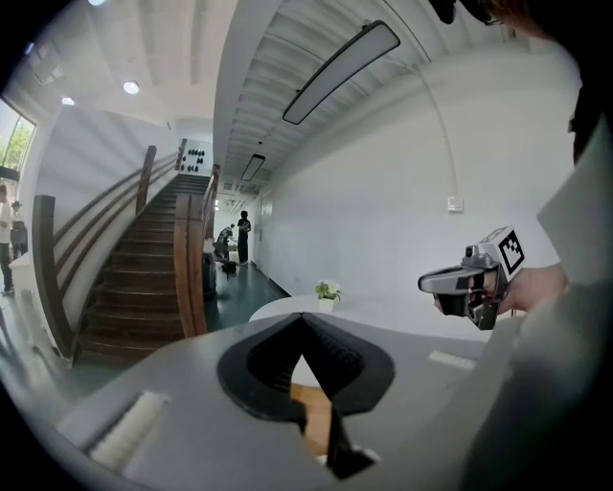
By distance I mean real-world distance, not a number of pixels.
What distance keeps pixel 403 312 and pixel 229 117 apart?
7.958 ft

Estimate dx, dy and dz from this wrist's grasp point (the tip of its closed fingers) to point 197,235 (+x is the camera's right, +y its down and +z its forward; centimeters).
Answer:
(-63.9, -9.6, 64.4)

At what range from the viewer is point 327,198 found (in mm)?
1624

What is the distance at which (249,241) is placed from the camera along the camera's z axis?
4825mm

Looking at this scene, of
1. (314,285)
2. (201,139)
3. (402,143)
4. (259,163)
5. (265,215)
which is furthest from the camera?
(201,139)

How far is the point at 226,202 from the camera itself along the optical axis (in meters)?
4.71

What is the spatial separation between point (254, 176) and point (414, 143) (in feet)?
11.11

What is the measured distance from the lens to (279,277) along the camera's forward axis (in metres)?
2.73

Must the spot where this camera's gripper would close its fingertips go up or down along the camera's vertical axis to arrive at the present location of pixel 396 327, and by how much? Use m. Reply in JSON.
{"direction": "down", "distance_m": 0.300}

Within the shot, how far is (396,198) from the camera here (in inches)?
37.50

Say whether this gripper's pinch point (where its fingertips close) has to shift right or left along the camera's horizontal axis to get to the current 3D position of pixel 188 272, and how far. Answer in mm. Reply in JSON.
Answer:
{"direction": "left", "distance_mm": 705}

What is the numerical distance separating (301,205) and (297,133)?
1129mm

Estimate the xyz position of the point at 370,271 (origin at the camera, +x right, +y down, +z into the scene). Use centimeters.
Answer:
(56.0, 24.6, 113.4)

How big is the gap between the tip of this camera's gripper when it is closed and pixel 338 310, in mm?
623

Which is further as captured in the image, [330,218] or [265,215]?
[265,215]

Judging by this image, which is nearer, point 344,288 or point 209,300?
point 344,288

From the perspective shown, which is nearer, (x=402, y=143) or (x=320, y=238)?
(x=402, y=143)

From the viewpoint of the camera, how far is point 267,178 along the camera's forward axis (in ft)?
11.46

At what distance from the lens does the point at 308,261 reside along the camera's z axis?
189.4 centimetres

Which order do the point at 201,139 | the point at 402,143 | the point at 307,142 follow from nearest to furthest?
the point at 402,143, the point at 307,142, the point at 201,139

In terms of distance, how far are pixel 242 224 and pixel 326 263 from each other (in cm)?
350.7

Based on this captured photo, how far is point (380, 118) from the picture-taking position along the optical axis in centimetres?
98.4

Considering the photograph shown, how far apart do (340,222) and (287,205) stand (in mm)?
1308

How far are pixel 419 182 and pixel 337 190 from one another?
818 millimetres

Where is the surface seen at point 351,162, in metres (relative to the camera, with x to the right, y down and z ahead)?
(0.482, -0.807, 1.311)

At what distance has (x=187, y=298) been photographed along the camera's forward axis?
73.0 cm

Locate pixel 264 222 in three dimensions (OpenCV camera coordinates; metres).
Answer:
(-0.974, -0.521, 3.577)
